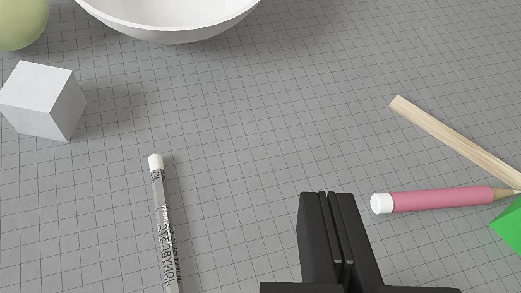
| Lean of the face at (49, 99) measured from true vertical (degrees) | 90° |
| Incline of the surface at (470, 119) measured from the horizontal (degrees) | 0° |
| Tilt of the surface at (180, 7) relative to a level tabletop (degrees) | 0° |
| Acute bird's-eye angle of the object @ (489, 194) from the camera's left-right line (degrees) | 7° |
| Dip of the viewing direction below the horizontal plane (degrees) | 59° |
